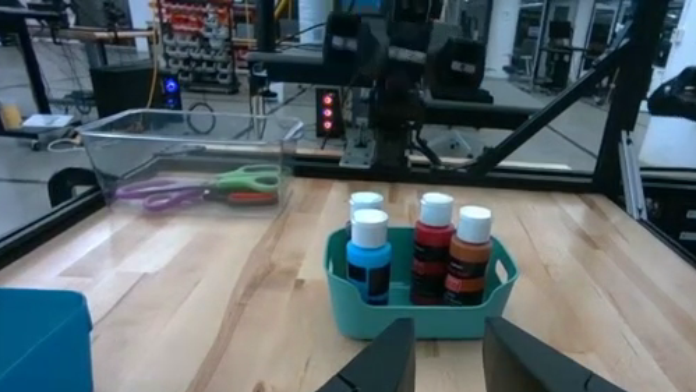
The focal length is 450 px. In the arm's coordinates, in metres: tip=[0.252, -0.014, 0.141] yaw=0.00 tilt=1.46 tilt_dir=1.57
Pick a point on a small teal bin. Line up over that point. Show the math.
Small teal bin: at (25, 327)
Where the gripper would land: below the image
Offset right in the image: about -0.248 m
Offset up in the image: about 0.142 m
Image right, in the arm's axes = (cos(yaw), sin(yaw)) = (cos(0.00), sin(0.00)) = (1.000, 0.000)
Image up, in the arm's axes = (-sin(yaw), cos(yaw)) = (0.000, 1.000)
Move = offset right * image right + offset up * image up = -0.248 * (1.000, 0.000) + 0.142 * (0.000, 1.000) = (-0.248, 0.142) m
Goal = tip + move = (0.252, -0.014) + (-0.248, 0.142) = (0.004, 0.128) m
Length of the move = sqrt((-0.248)^2 + 0.142^2) = 0.286 m
Lined up before moving (within 0.02 m)? 0.286 >= 0.02, so no
